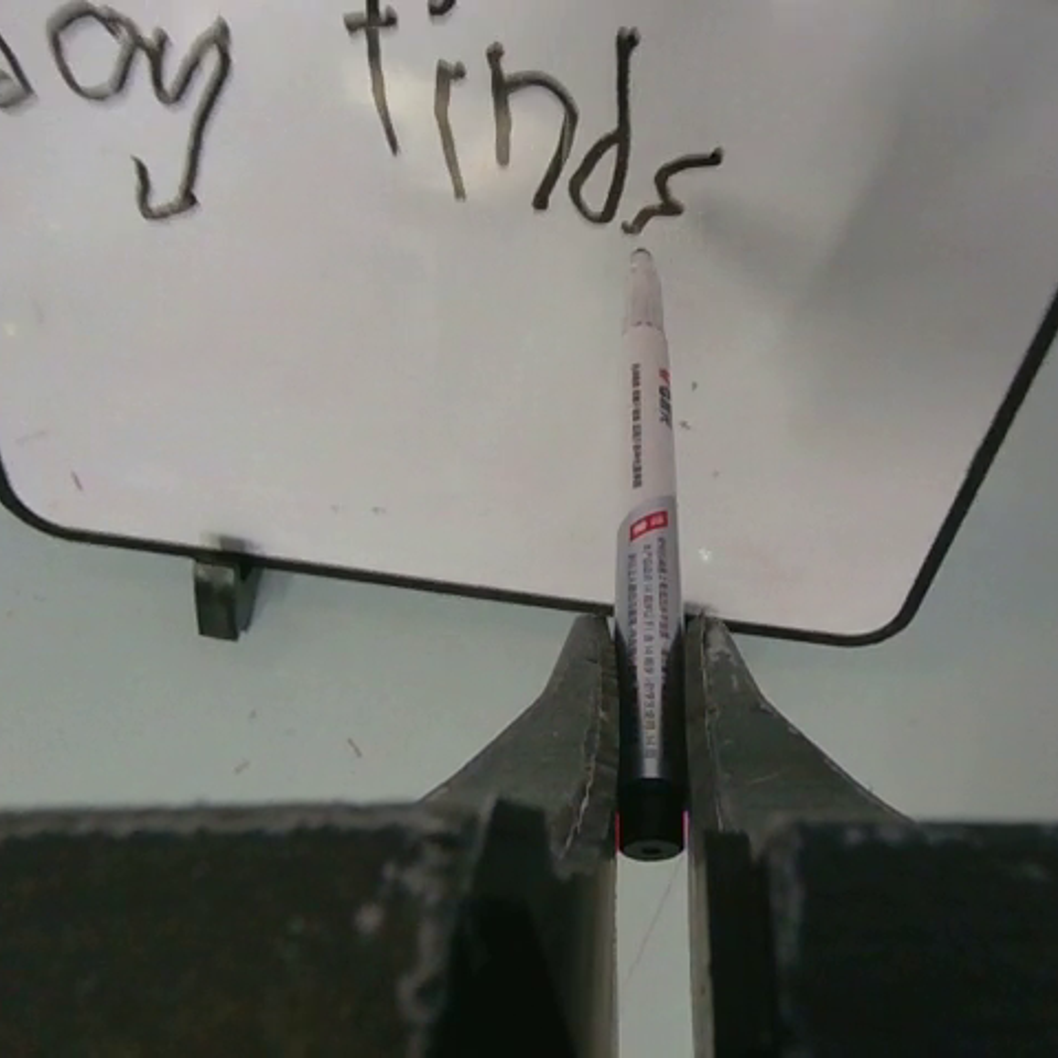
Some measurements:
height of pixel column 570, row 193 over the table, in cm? About 12.9 centimeters.
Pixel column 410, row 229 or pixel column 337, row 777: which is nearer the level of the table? Pixel column 337, row 777.
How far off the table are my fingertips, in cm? About 19.1 centimeters.
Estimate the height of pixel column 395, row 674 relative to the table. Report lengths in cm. About 0.0 centimeters.
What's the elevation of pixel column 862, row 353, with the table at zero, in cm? About 10.7 centimeters.
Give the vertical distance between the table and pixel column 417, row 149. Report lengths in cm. About 13.1 centimeters.
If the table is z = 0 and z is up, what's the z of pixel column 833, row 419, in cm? About 9.0 centimeters.
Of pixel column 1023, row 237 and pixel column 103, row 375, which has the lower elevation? Pixel column 103, row 375.
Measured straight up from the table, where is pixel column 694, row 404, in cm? About 8.8 centimeters.
